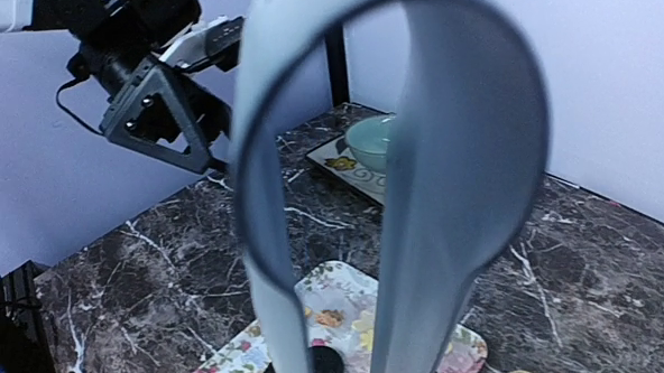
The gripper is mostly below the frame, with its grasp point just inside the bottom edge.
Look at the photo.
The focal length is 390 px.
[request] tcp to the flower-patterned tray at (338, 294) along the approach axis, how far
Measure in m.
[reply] 0.252
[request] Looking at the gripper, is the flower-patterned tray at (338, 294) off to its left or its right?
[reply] left
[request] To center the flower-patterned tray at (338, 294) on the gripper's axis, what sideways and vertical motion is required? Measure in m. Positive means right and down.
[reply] -0.013, 0.205
